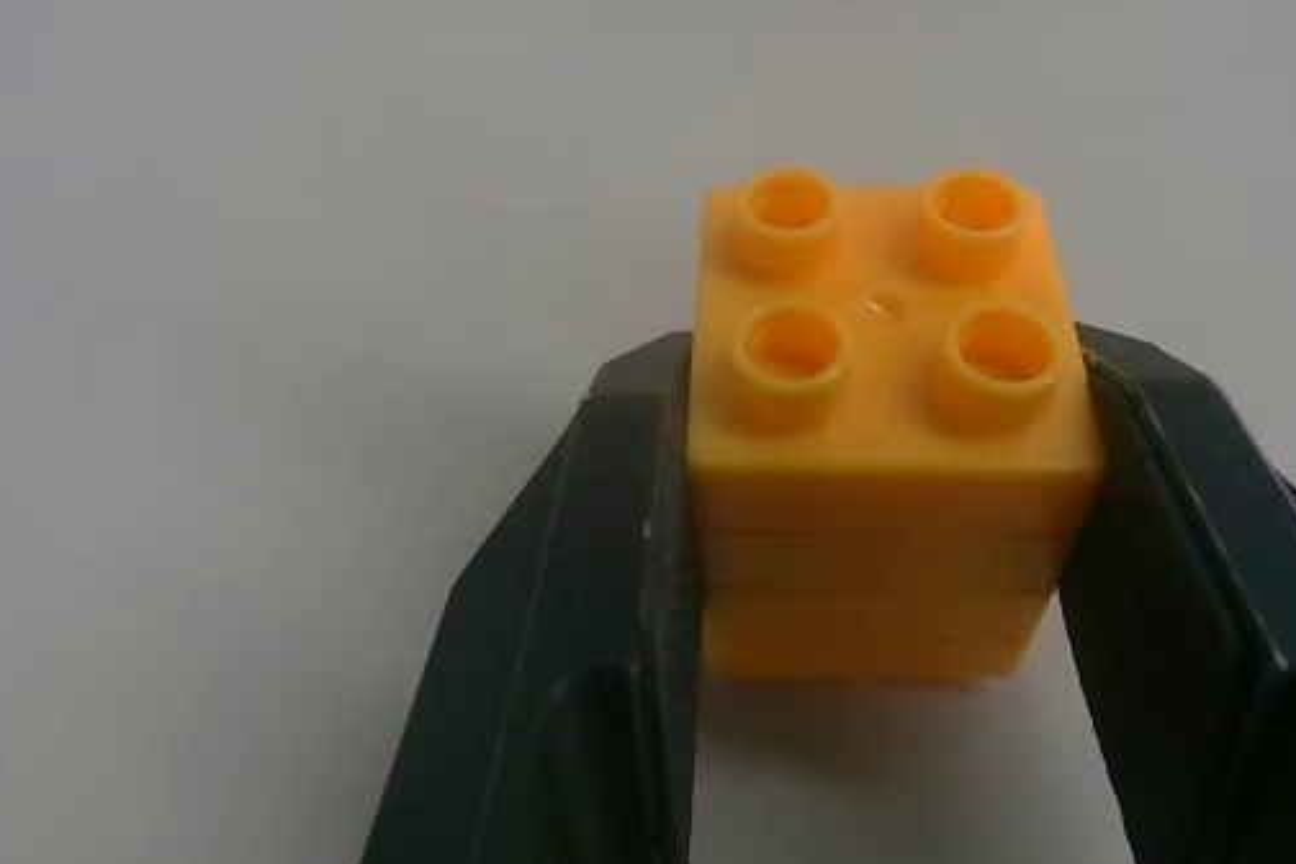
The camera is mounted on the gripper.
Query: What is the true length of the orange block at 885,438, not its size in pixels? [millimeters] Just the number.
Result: 43
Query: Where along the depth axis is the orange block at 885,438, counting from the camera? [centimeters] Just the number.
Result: 7
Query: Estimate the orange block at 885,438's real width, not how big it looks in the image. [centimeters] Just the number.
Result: 3
